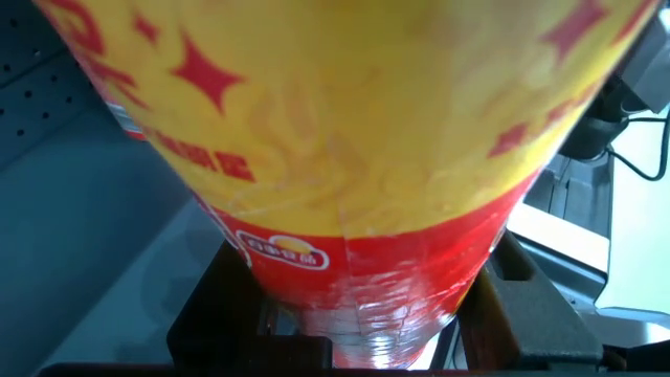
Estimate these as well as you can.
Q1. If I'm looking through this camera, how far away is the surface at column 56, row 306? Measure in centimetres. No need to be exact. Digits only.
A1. 23

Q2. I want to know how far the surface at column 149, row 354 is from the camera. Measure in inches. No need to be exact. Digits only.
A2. 9

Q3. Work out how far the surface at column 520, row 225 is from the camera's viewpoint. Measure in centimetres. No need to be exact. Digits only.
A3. 38

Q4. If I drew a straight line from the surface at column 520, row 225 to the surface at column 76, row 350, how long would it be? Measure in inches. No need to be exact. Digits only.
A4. 16

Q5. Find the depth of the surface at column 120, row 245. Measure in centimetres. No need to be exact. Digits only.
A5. 26

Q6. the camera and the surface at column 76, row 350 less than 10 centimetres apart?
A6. No.

